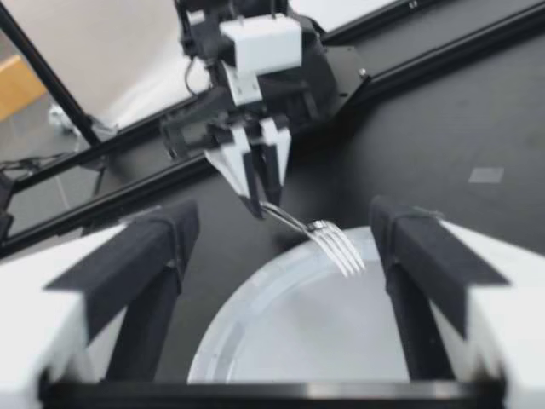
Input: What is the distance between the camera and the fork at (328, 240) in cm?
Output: Approx. 47.6 cm
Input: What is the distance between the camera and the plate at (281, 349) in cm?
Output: Approx. 44.1 cm
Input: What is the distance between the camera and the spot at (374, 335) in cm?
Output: Approx. 41.4 cm
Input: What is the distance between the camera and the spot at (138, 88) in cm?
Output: Approx. 89.1 cm
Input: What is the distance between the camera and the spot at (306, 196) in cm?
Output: Approx. 57.9 cm
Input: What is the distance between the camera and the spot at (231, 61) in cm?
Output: Approx. 42.6 cm
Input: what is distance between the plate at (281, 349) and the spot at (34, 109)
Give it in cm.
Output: Approx. 355.2 cm
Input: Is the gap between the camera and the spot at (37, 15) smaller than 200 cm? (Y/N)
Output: Y
